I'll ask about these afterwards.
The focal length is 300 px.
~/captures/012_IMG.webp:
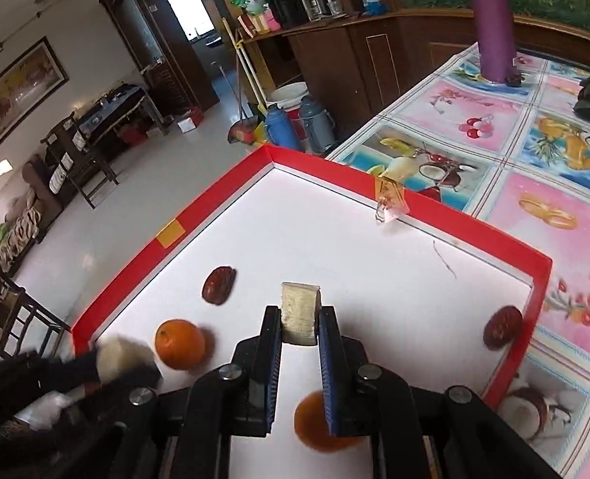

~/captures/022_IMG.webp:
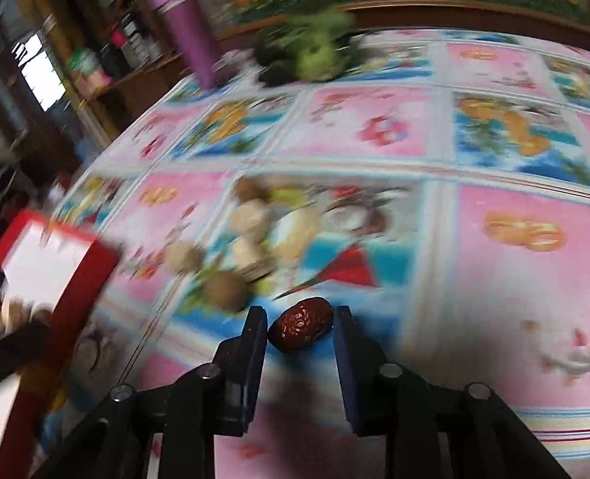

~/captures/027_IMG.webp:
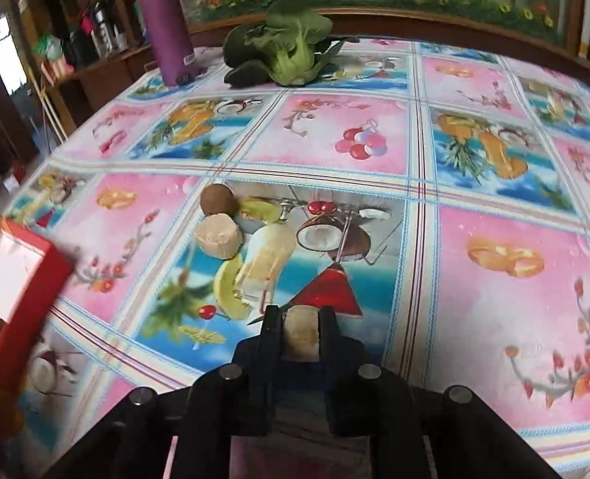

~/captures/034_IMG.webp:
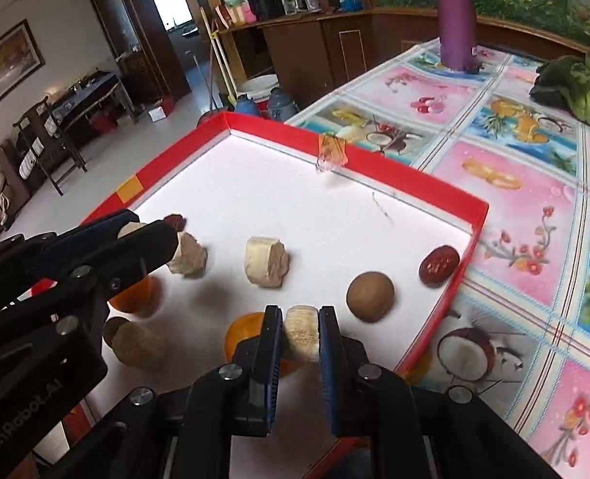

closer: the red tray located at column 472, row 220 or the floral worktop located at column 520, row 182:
red tray
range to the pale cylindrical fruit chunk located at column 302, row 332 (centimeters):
11.1
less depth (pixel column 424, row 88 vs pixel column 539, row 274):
pixel column 539, row 274
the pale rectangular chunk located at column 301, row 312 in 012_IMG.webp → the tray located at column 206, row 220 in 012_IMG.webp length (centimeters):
17.7
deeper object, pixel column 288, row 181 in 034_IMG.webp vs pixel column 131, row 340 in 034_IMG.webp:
pixel column 288, row 181 in 034_IMG.webp
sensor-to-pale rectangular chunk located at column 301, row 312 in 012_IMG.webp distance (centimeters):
11.5
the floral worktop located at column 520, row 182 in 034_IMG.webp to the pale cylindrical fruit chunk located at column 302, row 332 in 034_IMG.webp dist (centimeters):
21.0
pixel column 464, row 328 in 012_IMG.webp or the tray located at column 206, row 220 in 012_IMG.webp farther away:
tray located at column 206, row 220 in 012_IMG.webp
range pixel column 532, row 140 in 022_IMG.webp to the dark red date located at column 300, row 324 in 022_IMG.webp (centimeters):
22.6
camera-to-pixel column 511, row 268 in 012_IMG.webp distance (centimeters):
14.8
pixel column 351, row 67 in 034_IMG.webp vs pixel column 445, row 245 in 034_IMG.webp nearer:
pixel column 445, row 245 in 034_IMG.webp
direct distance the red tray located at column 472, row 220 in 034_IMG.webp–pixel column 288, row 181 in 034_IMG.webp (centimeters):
13.8
